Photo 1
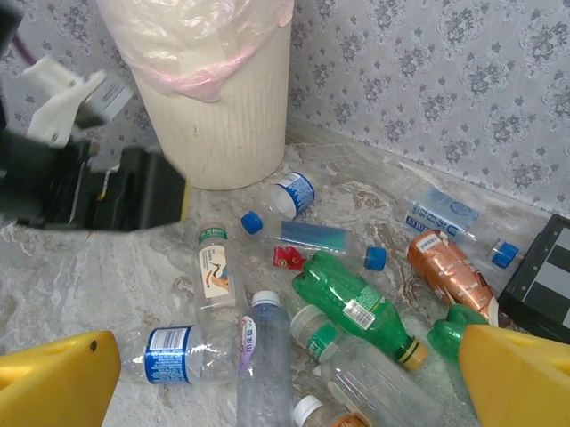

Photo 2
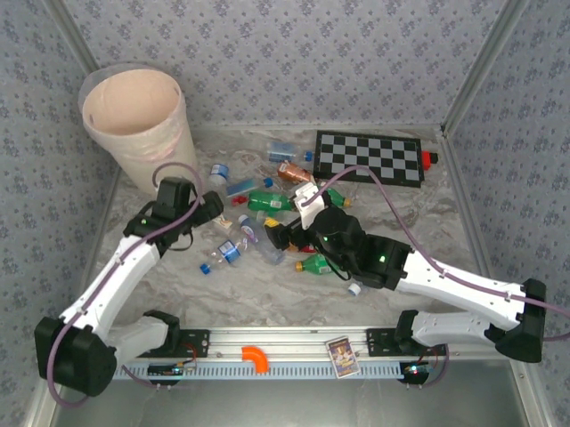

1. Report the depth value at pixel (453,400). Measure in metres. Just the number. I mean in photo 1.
0.354
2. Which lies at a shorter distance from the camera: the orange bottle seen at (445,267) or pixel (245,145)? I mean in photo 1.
orange bottle seen at (445,267)
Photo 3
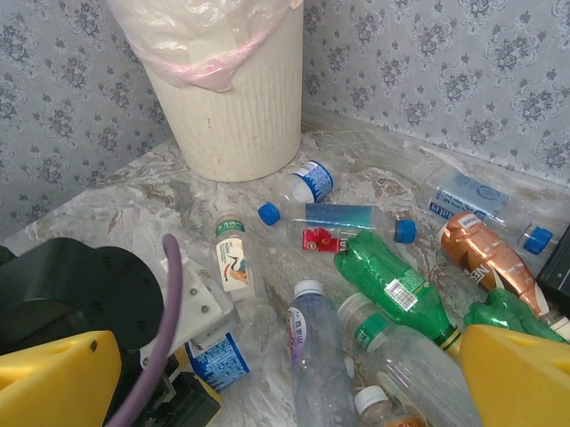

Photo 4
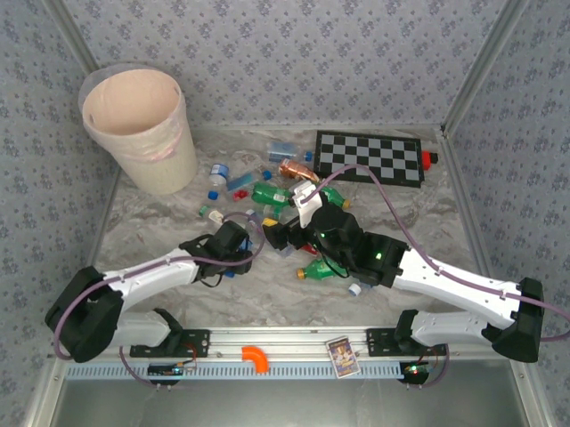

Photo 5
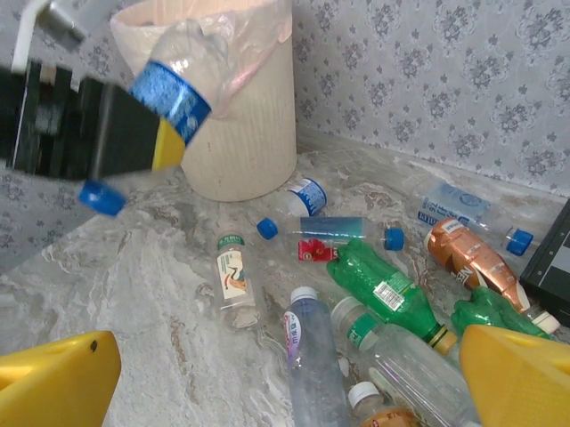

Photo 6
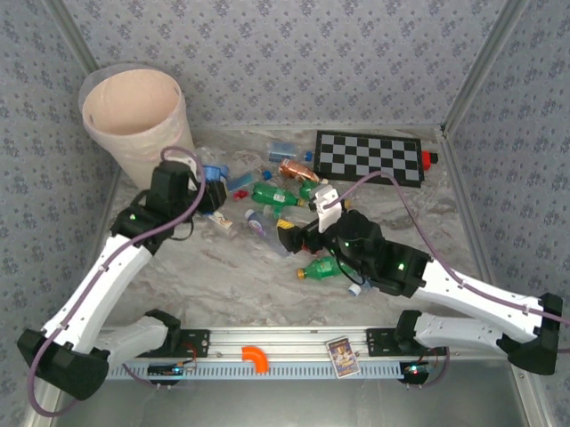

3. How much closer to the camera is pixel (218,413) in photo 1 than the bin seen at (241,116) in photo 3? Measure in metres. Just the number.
0.143
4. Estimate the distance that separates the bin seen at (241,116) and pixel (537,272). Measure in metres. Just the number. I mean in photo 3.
0.433
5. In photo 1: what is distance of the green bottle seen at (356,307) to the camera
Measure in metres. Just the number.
0.368
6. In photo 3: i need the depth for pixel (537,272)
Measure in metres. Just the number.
0.422
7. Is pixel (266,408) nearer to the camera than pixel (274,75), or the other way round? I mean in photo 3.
pixel (266,408)
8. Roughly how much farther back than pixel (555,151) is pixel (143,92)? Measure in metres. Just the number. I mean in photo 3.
0.155
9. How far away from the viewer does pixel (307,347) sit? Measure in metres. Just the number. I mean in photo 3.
0.331
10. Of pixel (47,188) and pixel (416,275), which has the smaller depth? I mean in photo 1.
pixel (47,188)
